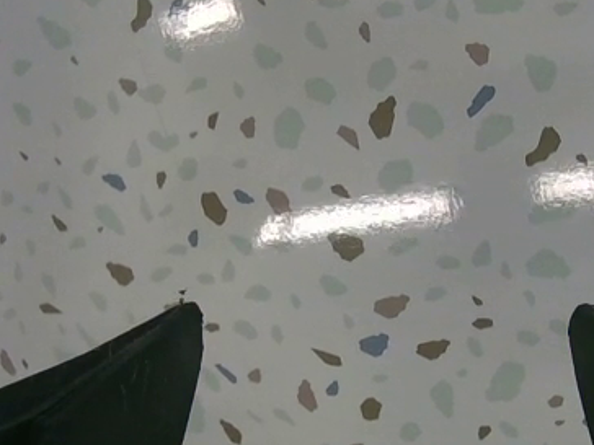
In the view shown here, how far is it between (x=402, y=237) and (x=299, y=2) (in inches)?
4.66

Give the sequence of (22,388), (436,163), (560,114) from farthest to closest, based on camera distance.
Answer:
(436,163), (560,114), (22,388)

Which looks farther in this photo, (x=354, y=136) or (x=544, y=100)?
(x=354, y=136)

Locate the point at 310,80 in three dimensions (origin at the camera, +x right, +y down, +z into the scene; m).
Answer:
(0.007, -0.066, 0.305)

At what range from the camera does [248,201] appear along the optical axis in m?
0.344

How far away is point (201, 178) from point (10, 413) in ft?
0.881

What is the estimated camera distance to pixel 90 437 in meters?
0.099

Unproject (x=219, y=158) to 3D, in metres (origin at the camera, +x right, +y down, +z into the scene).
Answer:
(-0.039, -0.033, 0.343)

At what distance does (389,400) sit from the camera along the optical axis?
346 mm

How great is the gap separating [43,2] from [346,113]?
0.584ft

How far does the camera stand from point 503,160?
0.899 feet

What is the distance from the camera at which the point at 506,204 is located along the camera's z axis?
28.0 centimetres

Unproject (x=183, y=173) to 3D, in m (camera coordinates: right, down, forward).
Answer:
(-0.059, -0.026, 0.356)

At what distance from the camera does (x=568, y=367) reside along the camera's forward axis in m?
0.291

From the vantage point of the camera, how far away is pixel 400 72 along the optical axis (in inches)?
11.17

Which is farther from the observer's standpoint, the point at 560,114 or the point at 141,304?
the point at 141,304

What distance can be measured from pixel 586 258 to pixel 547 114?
6.6 cm

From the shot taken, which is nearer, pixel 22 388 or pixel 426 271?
pixel 22 388

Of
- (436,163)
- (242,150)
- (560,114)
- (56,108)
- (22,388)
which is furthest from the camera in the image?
(56,108)

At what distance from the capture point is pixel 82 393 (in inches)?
3.79

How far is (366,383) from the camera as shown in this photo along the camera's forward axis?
0.349 metres

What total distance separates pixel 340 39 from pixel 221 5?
0.205ft

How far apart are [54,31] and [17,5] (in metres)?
0.026
